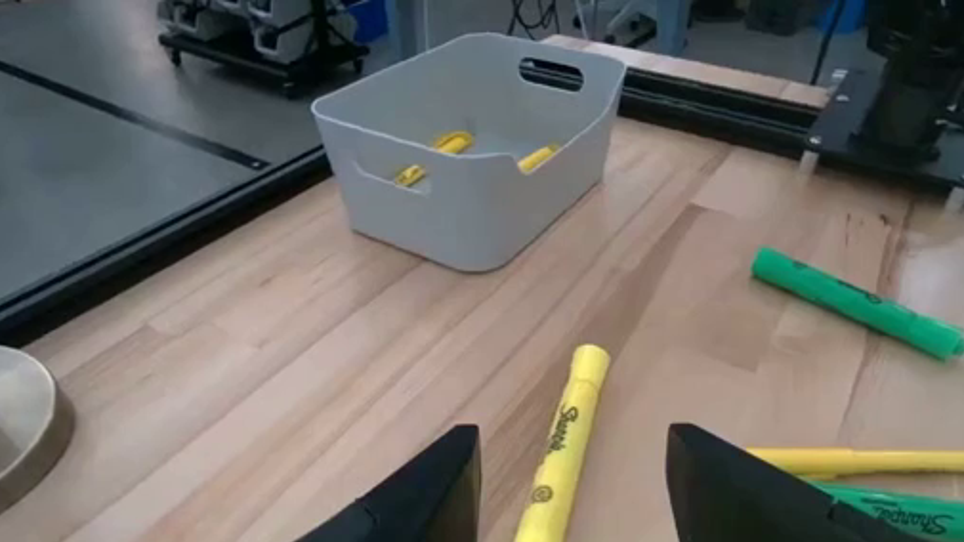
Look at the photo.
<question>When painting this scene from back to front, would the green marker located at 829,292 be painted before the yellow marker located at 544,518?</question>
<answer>yes</answer>
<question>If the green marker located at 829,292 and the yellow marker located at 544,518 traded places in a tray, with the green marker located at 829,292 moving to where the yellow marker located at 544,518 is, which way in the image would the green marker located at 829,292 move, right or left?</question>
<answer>left</answer>
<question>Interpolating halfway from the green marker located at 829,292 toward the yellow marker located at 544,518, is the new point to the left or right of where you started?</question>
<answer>left</answer>
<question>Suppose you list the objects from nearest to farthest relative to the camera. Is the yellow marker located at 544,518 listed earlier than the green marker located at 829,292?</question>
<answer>yes</answer>
